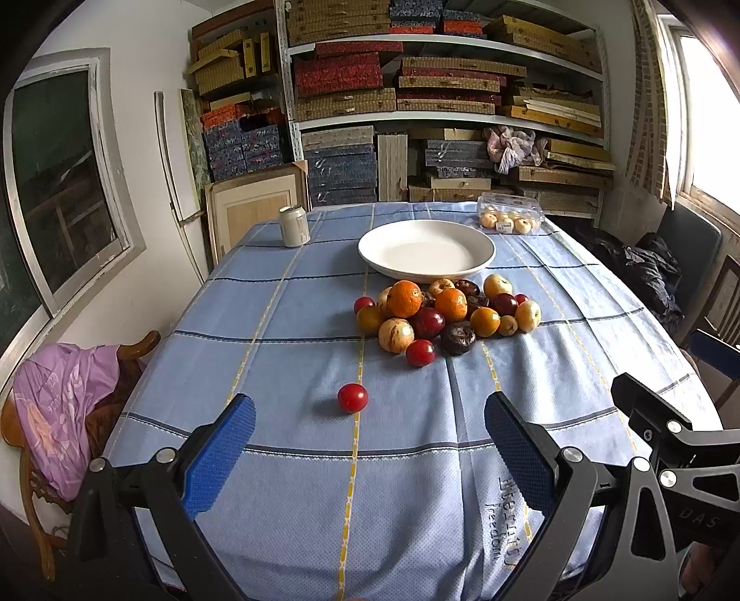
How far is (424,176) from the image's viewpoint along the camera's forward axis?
150.3 cm

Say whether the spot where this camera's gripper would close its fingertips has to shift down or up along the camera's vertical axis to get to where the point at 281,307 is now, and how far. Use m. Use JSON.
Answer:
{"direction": "up", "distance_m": 0.046}

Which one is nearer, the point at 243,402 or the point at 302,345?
the point at 243,402

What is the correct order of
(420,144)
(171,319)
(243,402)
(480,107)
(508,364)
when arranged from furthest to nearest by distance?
1. (420,144)
2. (171,319)
3. (480,107)
4. (508,364)
5. (243,402)

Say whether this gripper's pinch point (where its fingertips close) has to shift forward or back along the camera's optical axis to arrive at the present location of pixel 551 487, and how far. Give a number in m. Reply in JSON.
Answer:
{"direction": "back", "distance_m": 0.074}

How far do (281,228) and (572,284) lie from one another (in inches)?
24.46

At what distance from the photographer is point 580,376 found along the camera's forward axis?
28.1 cm

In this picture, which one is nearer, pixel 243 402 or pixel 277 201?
pixel 243 402

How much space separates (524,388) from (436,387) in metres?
0.104

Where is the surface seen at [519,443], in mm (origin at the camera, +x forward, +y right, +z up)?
(79, 49, -43)

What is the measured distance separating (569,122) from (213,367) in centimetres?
188.4

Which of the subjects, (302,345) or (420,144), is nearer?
(302,345)

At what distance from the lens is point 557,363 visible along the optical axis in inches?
11.99

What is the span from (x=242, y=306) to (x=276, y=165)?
1312 millimetres

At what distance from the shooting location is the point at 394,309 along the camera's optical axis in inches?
13.70

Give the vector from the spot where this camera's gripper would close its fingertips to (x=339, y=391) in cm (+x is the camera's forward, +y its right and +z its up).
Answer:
(15.1, -3.3, -4.3)

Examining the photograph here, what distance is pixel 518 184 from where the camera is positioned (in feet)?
4.279

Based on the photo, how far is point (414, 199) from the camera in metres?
1.496

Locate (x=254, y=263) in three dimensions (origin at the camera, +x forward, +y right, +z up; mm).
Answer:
(578, -257, 111)

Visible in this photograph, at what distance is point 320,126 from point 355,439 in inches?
59.91

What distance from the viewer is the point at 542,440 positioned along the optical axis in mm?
72

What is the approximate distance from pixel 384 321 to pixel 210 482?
0.302m

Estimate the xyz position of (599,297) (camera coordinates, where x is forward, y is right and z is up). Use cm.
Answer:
(39.5, 41.3, 3.0)

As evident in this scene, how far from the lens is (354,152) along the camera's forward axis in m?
1.365

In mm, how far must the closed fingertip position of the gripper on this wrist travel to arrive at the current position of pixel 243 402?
58

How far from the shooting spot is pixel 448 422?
26.5 cm

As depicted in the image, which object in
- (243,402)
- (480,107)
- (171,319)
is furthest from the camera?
(171,319)
